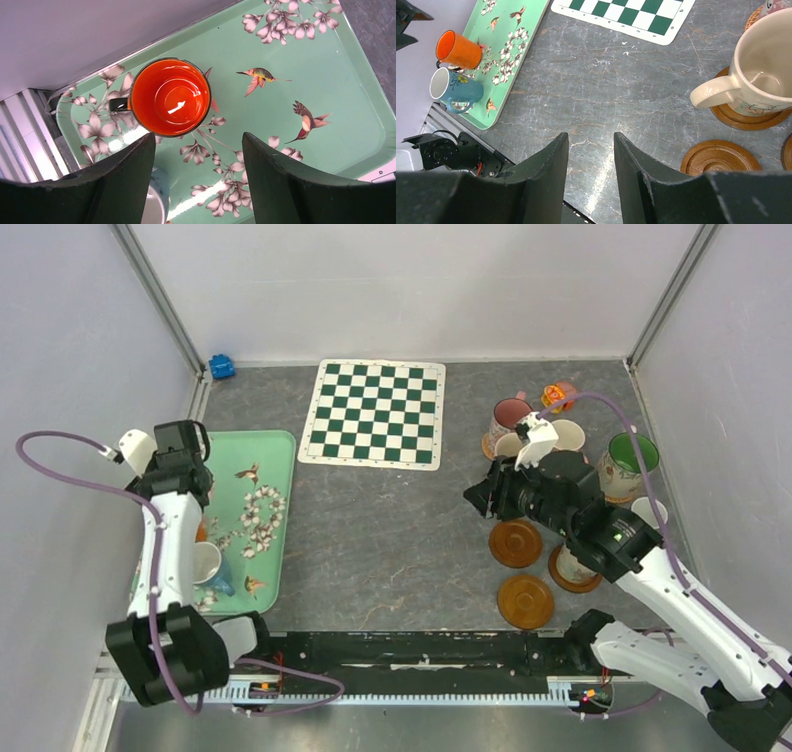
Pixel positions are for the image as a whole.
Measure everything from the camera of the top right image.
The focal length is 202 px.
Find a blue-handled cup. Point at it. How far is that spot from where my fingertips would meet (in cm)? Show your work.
Where the fingertips would meet: pixel (591, 135), depth ≈ 14.9 cm
Blue-handled cup: pixel (455, 86), depth ≈ 49.4 cm
Forward = object depth − fingertip depth = 49.4 − 14.9 = 34.5 cm
Right of the fingertips ≈ -34.0 cm
Down from the fingertips ≈ -8.2 cm
Total distance = √(forward² + right² + down²) = √(34.5² + (-34.0)² + (-8.2)²) = 49.1 cm
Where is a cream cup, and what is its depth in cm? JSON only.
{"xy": [760, 74], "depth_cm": 29.6}
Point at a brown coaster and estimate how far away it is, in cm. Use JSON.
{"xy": [746, 118], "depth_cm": 30.1}
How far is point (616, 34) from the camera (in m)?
0.43
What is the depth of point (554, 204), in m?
0.09
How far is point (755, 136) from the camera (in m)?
0.30
